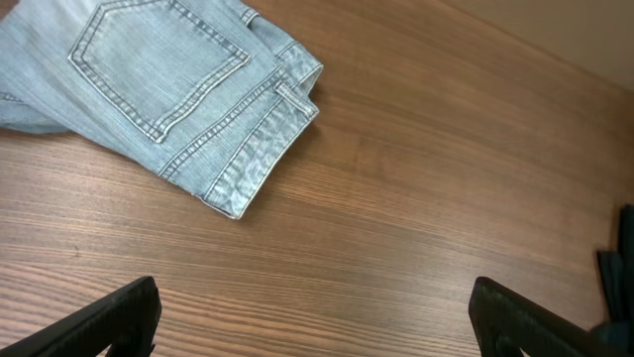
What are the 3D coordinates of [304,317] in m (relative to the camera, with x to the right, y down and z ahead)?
(-0.014, 0.150, 0.348)

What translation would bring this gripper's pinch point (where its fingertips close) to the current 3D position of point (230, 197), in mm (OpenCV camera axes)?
(-82, -16, 211)

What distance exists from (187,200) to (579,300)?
22.50 inches

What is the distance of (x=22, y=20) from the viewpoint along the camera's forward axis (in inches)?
10.82

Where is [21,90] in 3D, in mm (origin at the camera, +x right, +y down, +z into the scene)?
(-247, -74, 265)

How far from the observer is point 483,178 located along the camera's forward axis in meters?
0.469

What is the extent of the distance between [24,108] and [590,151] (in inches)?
30.94

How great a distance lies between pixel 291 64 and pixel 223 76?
7.6 cm

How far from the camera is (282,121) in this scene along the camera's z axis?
33.1 cm

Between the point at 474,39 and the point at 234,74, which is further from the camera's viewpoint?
the point at 474,39

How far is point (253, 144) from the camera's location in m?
0.319

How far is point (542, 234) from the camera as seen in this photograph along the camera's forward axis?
0.483 meters

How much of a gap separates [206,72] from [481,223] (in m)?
0.403

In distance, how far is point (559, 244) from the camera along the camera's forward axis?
19.27 inches

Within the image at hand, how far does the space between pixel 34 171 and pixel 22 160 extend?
0.047ft

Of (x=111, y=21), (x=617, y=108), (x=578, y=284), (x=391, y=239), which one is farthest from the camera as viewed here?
(x=617, y=108)

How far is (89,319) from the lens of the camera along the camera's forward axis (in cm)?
6.8

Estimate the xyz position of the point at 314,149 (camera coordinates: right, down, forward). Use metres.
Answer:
(-0.004, -0.037, 0.393)

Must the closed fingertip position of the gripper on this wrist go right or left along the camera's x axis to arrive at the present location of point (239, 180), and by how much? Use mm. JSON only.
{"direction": "left", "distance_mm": 74}

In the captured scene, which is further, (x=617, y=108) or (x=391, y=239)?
(x=617, y=108)

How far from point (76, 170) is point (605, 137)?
0.810 m

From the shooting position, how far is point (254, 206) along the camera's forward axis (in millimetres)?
356

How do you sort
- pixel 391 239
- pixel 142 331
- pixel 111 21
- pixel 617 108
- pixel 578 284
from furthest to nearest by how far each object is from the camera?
pixel 617 108, pixel 578 284, pixel 391 239, pixel 111 21, pixel 142 331

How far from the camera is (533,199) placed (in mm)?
492

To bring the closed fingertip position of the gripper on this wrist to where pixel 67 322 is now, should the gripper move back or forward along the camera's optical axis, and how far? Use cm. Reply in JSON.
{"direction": "back", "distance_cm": 3.0}

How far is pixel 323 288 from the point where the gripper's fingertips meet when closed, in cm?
28.1

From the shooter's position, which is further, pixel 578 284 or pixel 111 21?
pixel 578 284
